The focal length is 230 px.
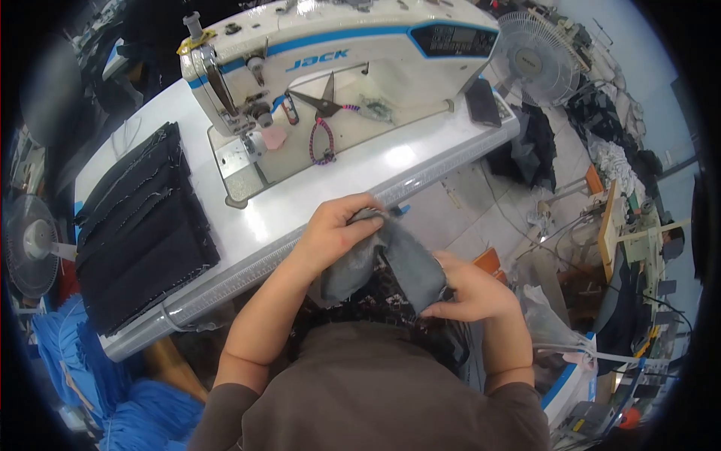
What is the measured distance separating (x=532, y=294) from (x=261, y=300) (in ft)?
2.965

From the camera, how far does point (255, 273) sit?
0.322 meters

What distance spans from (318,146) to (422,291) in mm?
271

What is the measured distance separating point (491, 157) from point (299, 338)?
1441 millimetres

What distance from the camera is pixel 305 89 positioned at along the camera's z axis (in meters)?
0.382

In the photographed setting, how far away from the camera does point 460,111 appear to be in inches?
17.04

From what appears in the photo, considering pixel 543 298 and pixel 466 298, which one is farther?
pixel 543 298

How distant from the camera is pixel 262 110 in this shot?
0.236 m

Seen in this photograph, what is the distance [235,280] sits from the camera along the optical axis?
0.312 metres

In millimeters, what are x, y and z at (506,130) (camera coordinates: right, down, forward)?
(375, -240, 453)

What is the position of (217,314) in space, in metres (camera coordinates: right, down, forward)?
(-0.301, 0.191, 0.410)

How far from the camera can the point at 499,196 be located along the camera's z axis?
1.169m

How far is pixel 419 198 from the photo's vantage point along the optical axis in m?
1.185

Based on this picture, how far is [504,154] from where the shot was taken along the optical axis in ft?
4.165

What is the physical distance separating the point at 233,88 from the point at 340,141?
216mm

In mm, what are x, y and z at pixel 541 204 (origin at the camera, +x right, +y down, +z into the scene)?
(1261, -150, 1197)

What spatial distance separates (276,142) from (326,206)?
18.4 cm

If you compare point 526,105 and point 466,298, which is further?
point 526,105

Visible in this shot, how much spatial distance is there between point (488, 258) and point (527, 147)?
67.1cm

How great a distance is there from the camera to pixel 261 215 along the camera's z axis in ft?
1.072

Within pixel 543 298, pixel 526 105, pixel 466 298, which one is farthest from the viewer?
pixel 526 105

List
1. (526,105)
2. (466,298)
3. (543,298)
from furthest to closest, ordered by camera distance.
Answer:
1. (526,105)
2. (543,298)
3. (466,298)
